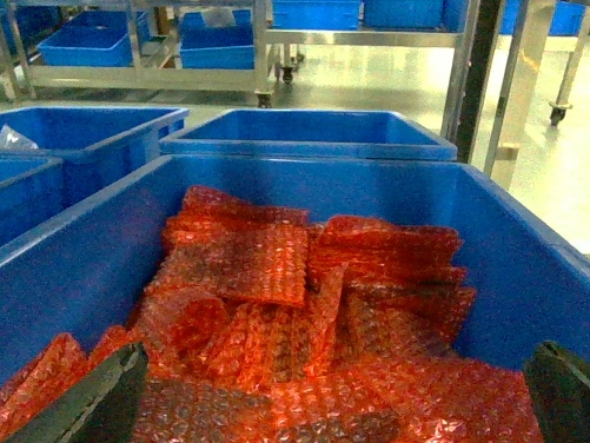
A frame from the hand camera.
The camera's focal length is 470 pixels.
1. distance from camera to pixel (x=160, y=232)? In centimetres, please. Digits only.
49.2
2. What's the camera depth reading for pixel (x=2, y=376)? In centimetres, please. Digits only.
25.4
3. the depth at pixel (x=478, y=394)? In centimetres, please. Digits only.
26.1
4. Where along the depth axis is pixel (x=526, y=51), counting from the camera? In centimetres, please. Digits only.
72.7
